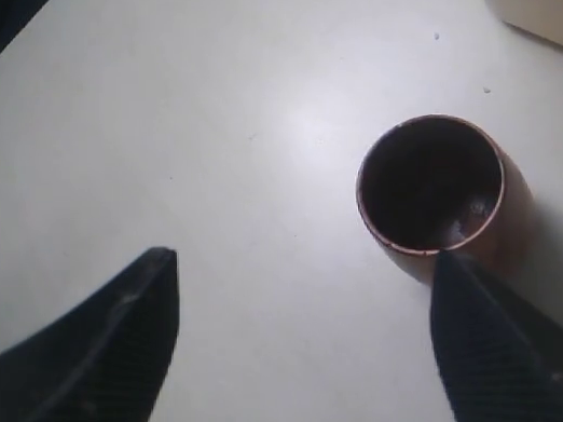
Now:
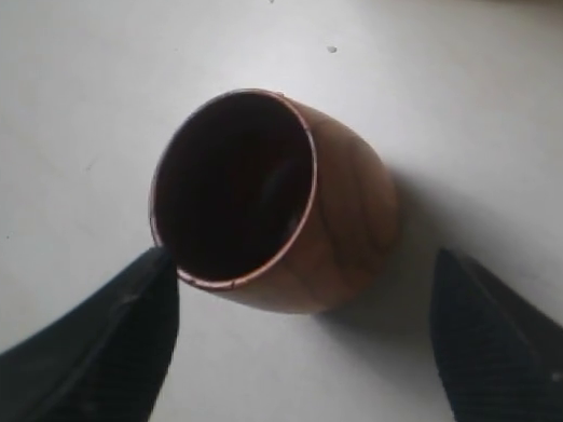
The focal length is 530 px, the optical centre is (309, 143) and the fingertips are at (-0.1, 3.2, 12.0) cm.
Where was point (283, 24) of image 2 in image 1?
[444, 59]
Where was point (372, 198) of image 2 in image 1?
[526, 218]
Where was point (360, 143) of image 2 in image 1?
[521, 175]
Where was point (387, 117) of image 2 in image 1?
[529, 157]
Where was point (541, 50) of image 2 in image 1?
out of view
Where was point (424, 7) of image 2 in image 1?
out of view
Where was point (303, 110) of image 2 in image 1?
[494, 143]
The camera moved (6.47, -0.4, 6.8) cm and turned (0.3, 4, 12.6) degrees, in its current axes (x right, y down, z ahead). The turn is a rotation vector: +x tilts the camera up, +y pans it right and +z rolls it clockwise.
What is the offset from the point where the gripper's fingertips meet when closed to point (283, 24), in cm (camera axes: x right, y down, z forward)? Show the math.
Match in image 1: (444, 59)
Lens distortion: small
Corrected for the turn = (444, 59) rotated by (-0.3, -4, -12.6) degrees = (385, 40)
Parallax in x = 385 - 283 = 102 px
Pixels from centre = 385 - 309 = 76 px
Depth = (focal length * move right - pixels from centre * move ahead) / parallax = (530 * 6.47 - 76 * 6.8) / 102 = (3429.1 - 516.8) / 102 = 2912.3 / 102 = 28.6 cm
Right of the camera = (x - centre x) * depth / focal length = (283 - 309) * 28.6 / 530 = -1.4 cm
Down from the camera = (y - centre y) * depth / focal length = (24 - 143) * 28.6 / 530 = -6.4 cm
From the fingertips = (right, down, depth) - fingertips = (-1.4, -6.4, 28.6) - (-0.1, 3.2, 12.0) = (-1.3, -9.6, 16.6) cm
Between the fingers? no
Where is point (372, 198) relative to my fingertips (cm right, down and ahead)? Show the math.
Match in image 1: (526, 218)
Lens distortion: small
Corrected for the turn = (526, 218) rotated by (-0.3, -4, -12.6) degrees = (495, 175)
Parallax in x = 495 - 372 = 123 px
Pixels from centre = 495 - 309 = 186 px
Depth = (focal length * move right - pixels from centre * move ahead) / parallax = (530 * 6.47 - 186 * 6.8) / 123 = (3429.1 - 1264.8) / 123 = 2164.3 / 123 = 17.6 cm
Right of the camera = (x - centre x) * depth / focal length = (372 - 309) * 17.6 / 530 = 2.1 cm
Down from the camera = (y - centre y) * depth / focal length = (198 - 143) * 17.6 / 530 = 1.8 cm
From the fingertips = (right, down, depth) - fingertips = (2.1, 1.8, 17.6) - (-0.1, 3.2, 12.0) = (2.2, -1.4, 5.6) cm
Between the fingers? no
